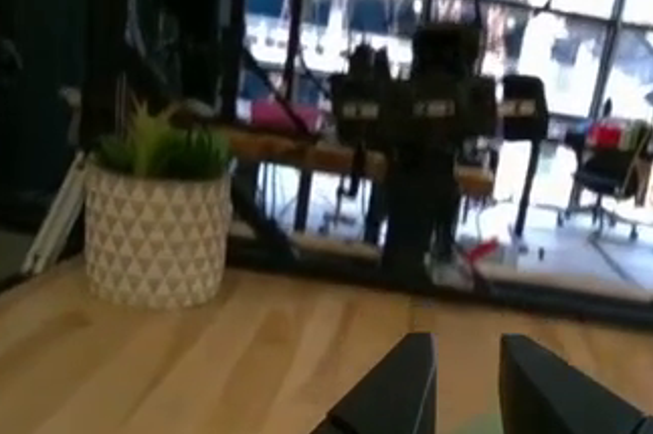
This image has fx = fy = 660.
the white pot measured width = 126 millimetres
